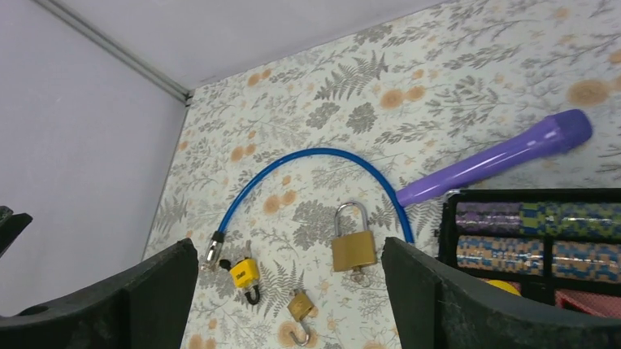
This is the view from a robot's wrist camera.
Q1. In which horizontal direction in the image must the purple cylinder at pixel <497, 159> be moved to line up with the gripper?
A1. Left

Q2. Should the small brass padlock at pixel <298, 306> go down or up in the frame in order to reach the purple cylinder at pixel <497, 159>?
A2. Up

Q3. Is it at most 60cm in a straight line from the gripper's fingertips to the large brass padlock at pixel <352, 248>?
A3. Yes

Q4. From the camera's view, compared with the small brass padlock at pixel <298, 306>, is the purple cylinder at pixel <497, 159> right or left?
A4. Right

Q5. Would the fingertips move past the small brass padlock at pixel <298, 306> with the gripper advancing 7cm?
A5. No

